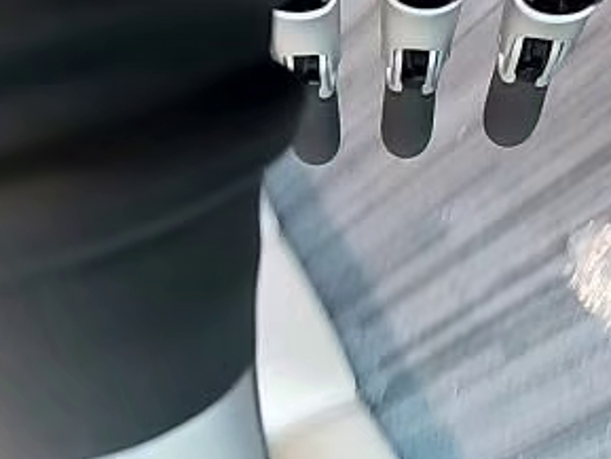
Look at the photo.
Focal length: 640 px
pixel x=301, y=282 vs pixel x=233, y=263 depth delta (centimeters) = 64.3
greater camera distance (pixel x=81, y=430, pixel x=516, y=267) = pixel x=516, y=267
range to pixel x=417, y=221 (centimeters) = 66.6
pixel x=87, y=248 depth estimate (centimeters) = 5.7
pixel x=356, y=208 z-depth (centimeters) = 70.7
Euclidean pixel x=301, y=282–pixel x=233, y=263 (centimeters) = 64.5
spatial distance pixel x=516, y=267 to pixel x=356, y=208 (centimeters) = 18.9
